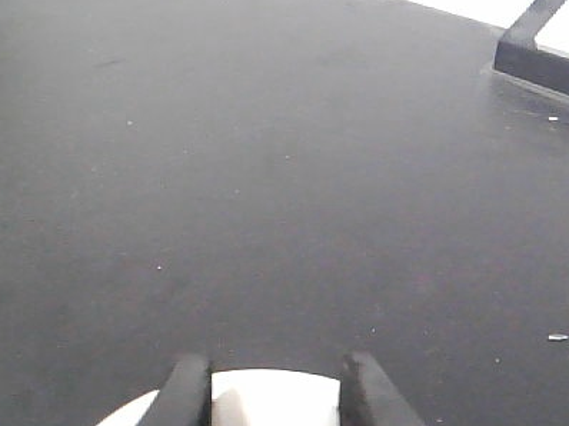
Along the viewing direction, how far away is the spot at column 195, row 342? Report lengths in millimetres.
287 mm.

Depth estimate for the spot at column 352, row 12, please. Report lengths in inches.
26.2 in.

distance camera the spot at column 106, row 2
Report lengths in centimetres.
70.8 cm.

